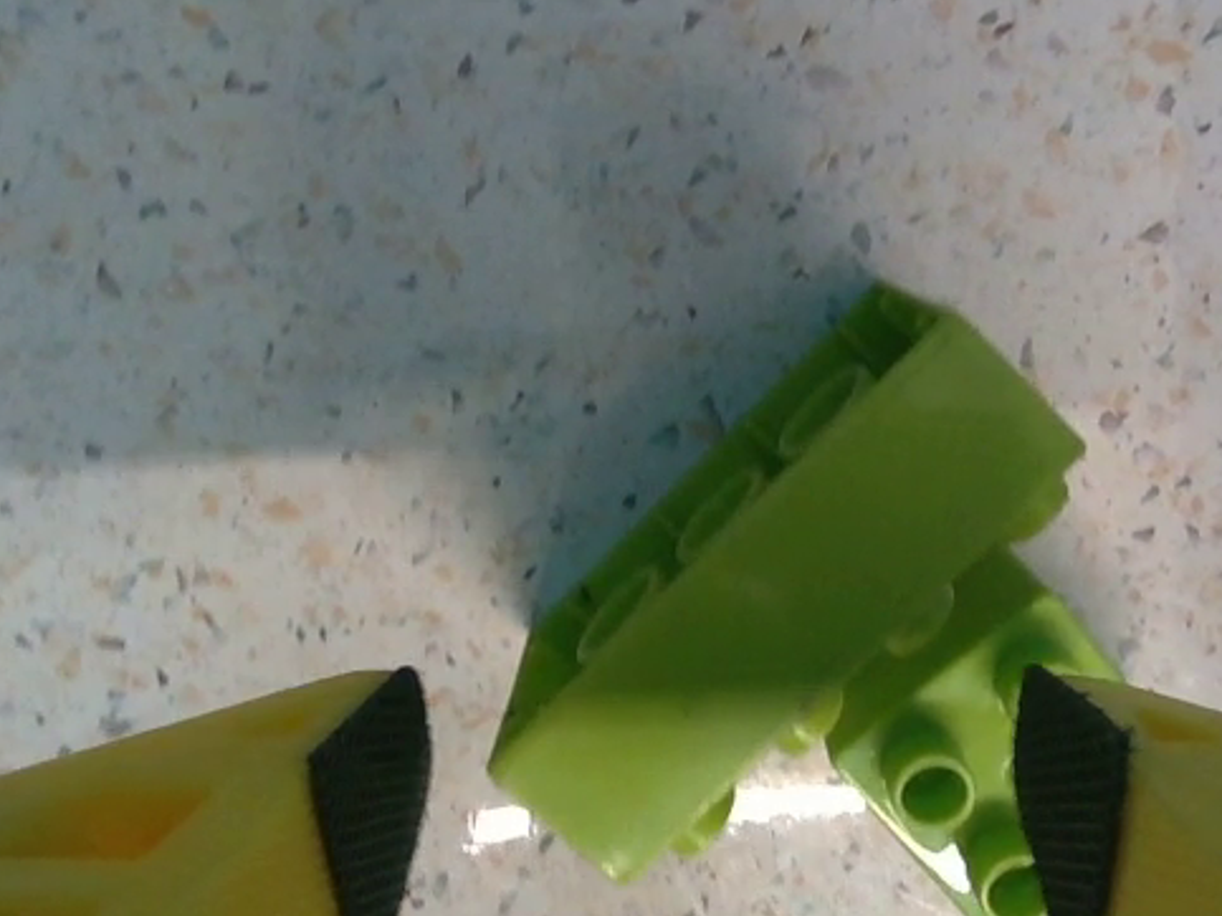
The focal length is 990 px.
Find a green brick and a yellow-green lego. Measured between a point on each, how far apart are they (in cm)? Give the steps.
Green brick: pixel (919, 742), depth ≈ 10.6 cm
Yellow-green lego: pixel (901, 454), depth ≈ 9.1 cm
Offset in the image plane ≈ 3.3 cm
Depth offset = 10.6 - 9.1 = 1.5 cm
Distance = √(offset in the image plane² + depth offset²) = √(3.3² + 1.5²) = 3.6 cm
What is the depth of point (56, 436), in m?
0.12
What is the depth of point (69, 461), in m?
0.12
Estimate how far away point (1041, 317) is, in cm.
12.1
